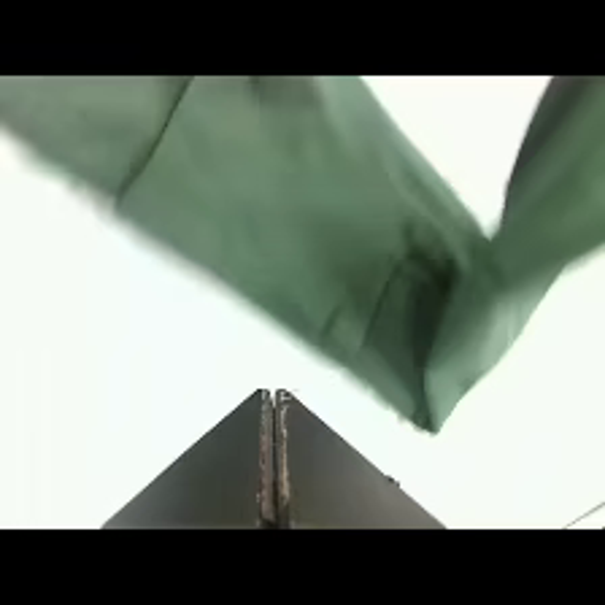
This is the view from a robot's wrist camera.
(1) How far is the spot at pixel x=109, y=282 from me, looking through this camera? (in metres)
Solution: About 0.316 metres from the camera.
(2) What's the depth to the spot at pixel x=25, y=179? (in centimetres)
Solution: About 29.1 centimetres from the camera.
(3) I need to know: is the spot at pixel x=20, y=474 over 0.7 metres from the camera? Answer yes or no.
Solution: No.
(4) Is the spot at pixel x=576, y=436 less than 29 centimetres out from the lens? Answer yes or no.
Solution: No.
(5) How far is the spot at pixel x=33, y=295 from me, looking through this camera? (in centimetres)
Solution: About 29.3 centimetres.
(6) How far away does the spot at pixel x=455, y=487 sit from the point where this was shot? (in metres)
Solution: That's 0.483 metres.
